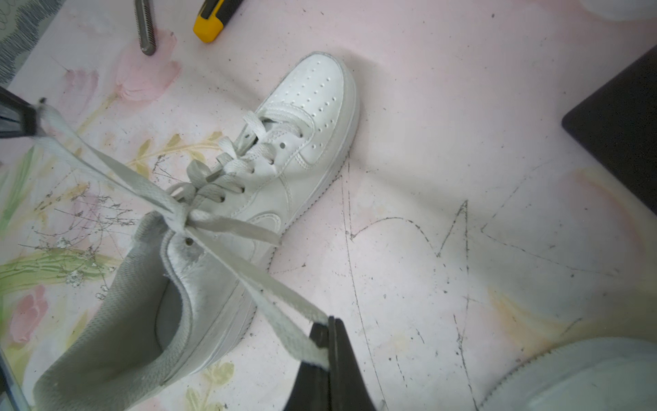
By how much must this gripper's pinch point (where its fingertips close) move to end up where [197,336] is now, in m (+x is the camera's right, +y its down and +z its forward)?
(-0.079, 0.027, 0.045)

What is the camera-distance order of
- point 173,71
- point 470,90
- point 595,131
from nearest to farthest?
point 595,131
point 470,90
point 173,71

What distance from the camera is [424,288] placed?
0.188 m

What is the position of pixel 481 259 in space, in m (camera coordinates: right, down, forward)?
(0.124, 0.043, 0.182)

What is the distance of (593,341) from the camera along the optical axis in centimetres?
15.2

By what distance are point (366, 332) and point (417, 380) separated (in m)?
0.048

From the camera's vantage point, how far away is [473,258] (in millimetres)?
183

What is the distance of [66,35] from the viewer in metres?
0.365

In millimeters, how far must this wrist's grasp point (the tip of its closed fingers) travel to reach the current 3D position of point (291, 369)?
141

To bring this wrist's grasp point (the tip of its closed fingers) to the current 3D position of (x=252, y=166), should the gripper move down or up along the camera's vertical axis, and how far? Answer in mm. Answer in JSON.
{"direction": "up", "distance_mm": 71}

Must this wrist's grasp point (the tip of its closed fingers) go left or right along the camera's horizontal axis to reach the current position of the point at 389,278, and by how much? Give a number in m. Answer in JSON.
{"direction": "right", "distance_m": 0.054}

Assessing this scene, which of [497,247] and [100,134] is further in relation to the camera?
[100,134]

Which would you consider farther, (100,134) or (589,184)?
(100,134)

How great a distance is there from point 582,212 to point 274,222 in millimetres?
230

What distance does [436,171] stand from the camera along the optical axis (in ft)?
0.659

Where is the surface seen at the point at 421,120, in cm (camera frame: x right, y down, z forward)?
(8.8, -6.9, 21.2)

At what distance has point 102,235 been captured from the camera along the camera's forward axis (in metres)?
0.277

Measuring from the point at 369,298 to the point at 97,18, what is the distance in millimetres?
540

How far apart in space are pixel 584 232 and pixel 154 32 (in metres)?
0.513

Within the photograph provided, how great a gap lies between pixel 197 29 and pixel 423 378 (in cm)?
40.5

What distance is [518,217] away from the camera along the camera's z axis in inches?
7.11

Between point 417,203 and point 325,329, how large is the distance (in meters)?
0.146

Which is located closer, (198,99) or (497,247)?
(497,247)

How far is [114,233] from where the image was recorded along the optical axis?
273 millimetres

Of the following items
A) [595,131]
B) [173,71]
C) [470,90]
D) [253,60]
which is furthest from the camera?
[173,71]

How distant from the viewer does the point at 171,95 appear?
0.290 meters

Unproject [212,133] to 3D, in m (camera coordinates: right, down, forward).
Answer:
(-0.130, -0.072, 0.265)
